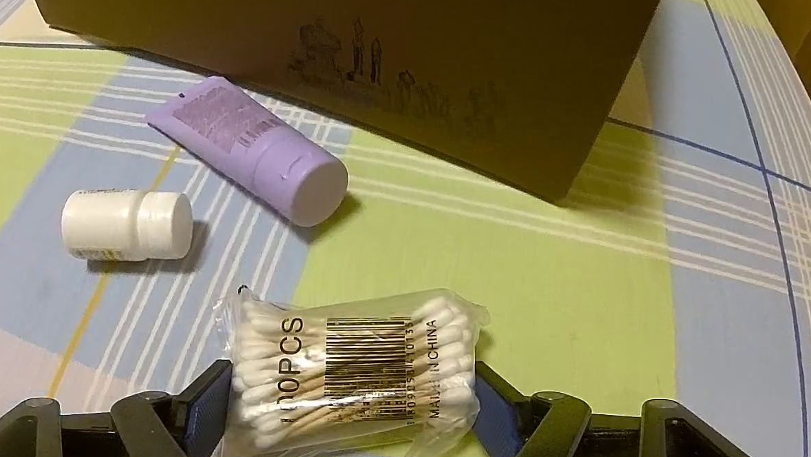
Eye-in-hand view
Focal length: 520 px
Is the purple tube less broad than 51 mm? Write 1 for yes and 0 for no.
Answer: 1
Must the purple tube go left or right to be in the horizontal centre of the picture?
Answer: right
